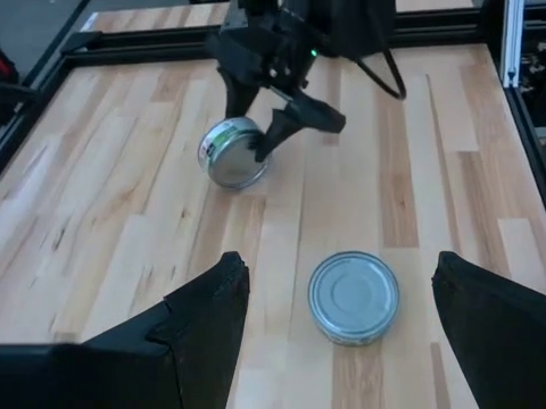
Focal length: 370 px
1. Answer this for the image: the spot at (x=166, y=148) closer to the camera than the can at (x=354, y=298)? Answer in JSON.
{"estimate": false}
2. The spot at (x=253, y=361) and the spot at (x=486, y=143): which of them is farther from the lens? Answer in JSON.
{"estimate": "spot at (x=486, y=143)"}
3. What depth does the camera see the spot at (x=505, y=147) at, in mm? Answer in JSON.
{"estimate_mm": 447}
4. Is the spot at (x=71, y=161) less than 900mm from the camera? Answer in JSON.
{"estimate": true}
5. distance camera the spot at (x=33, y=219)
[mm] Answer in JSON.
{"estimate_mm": 511}
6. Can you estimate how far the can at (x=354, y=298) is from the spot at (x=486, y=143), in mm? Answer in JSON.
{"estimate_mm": 286}
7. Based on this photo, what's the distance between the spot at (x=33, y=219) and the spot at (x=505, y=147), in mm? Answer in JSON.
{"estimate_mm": 623}
